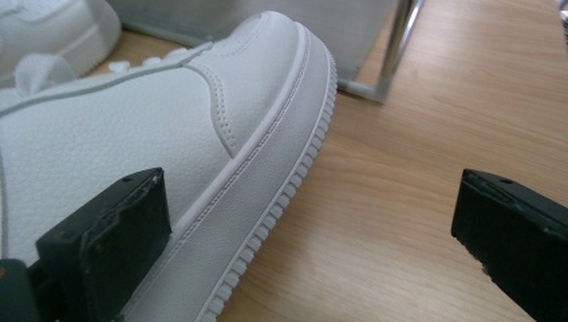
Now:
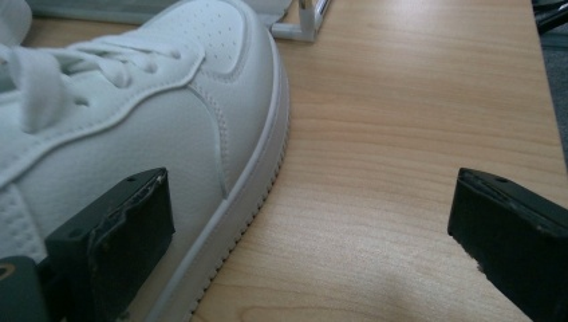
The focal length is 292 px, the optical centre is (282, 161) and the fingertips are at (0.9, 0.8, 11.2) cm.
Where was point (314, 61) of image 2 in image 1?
[383, 122]
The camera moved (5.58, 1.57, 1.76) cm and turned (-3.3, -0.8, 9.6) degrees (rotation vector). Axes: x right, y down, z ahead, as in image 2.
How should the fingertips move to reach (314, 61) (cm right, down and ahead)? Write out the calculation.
Same point in image 1: (383, 122)
Lens distortion: small
With the camera's turn undone = (383, 122) rotated by (3.3, 0.8, -9.6) degrees = (379, 88)
Shift in x = 379 - 314 = 65 px
Pixels from centre = 379 - 282 = 97 px
Depth = (focal length · move right - pixels from centre · move ahead) / shift = (292 · 5.58 - 97 · 1.76) / 65 = (1629.36 - 170.72) / 65 = 1458.64 / 65 = 22.4 cm
Right of the camera = (x - centre x) · depth / focal length = (314 - 282) · 22.4 / 292 = 2.5 cm
Down from the camera = (y - centre y) · depth / focal length = (61 - 161) · 22.4 / 292 = -7.7 cm
Offset = (right, down, depth) - fingertips = (2.5, -7.7, 22.4) - (0.9, 0.8, 11.2) = (1.6, -8.5, 11.2) cm
Is that point where the fingertips would close? no
